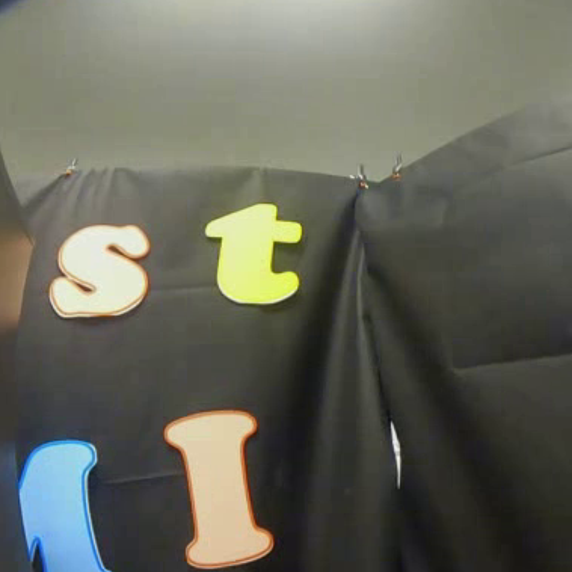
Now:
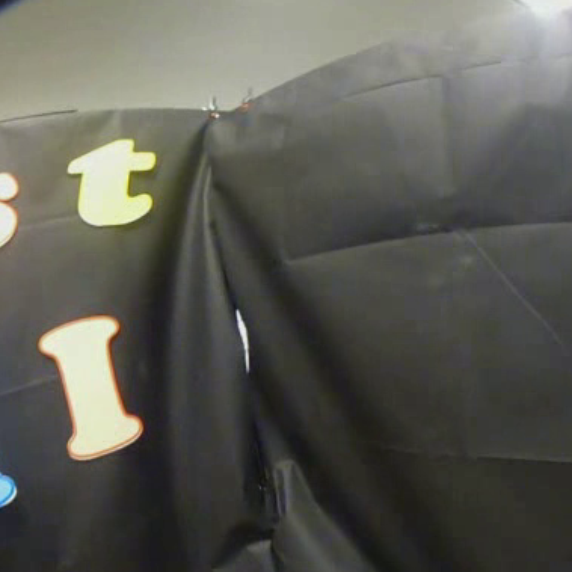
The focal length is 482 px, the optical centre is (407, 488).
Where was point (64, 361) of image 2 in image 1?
[191, 456]
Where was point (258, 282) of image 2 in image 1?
[418, 391]
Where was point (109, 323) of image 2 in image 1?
[245, 420]
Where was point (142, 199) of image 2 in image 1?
[288, 277]
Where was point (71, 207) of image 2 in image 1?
[209, 276]
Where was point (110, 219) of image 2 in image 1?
[253, 296]
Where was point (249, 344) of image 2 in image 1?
[403, 464]
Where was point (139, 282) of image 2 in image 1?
[283, 376]
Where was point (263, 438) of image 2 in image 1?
[407, 570]
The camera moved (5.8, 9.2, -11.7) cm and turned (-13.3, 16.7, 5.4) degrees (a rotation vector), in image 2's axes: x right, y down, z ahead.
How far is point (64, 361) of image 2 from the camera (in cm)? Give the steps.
Match in image 1: (191, 456)
Lens distortion: too large to triangulate
Estimated depth ≈ 70.6 cm
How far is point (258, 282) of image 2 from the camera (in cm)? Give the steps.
Match in image 1: (418, 391)
Lens distortion: too large to triangulate
Estimated depth ≈ 81.2 cm
